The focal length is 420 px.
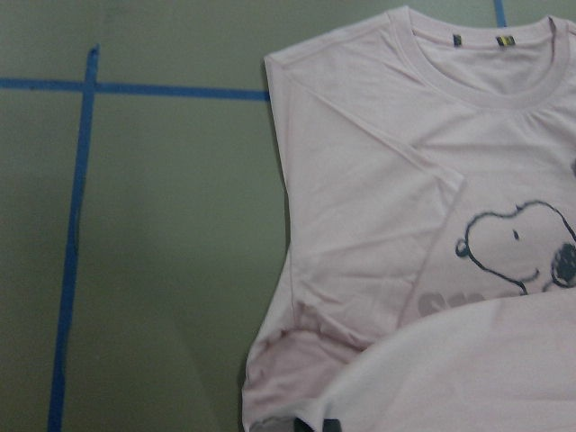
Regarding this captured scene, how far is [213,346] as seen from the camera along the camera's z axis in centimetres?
32.9

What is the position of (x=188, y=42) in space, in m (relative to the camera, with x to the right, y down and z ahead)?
(-0.094, -0.165, 0.393)

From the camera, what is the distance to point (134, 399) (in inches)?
12.43

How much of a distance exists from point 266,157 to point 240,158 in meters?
0.02

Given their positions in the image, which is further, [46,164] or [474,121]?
[474,121]

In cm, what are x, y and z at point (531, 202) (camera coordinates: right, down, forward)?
(21.7, -1.5, 37.4)

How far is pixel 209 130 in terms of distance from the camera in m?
0.37

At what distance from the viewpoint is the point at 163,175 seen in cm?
35.9

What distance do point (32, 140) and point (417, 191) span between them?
0.34 metres

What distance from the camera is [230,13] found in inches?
15.92

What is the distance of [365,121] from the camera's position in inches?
15.12

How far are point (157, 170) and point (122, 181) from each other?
0.097 feet

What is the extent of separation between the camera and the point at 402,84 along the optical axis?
399mm

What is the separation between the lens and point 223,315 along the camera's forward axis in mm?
335

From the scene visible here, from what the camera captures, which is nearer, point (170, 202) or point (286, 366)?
point (286, 366)

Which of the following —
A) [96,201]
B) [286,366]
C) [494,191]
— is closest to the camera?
[286,366]

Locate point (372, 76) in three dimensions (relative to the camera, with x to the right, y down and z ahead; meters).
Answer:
(0.079, -0.134, 0.397)

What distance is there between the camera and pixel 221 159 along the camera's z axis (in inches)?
14.43

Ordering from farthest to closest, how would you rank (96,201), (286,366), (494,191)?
(494,191)
(96,201)
(286,366)

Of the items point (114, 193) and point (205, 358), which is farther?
point (114, 193)

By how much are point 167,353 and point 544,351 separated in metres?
0.29

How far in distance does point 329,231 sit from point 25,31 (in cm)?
33.4

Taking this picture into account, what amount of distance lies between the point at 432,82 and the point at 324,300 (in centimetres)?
23.3
